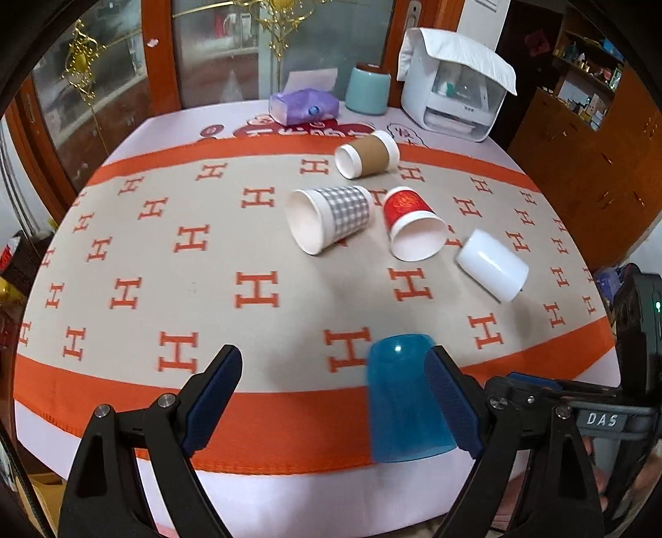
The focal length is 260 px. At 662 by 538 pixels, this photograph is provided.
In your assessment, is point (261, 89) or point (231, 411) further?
point (261, 89)

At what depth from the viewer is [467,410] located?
0.069m

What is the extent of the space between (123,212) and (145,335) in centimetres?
23.3

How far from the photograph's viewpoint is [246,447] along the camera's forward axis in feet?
0.586

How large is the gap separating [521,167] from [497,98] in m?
1.688

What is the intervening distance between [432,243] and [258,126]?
43.4cm

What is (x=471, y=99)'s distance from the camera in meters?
0.458

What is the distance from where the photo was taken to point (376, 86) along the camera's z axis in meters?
0.478

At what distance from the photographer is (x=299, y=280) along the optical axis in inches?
10.73

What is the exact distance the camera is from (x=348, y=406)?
0.209 meters

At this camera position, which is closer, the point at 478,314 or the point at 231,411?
the point at 231,411

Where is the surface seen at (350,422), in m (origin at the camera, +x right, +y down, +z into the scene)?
(0.018, 0.126, 0.201)

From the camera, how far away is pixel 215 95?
54.7 cm

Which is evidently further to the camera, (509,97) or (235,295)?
(509,97)

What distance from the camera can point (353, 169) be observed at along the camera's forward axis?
35.0 cm

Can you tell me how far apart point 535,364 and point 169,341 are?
440mm

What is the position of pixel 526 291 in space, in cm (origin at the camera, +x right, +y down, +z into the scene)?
(30.0, 1.7, 30.3)
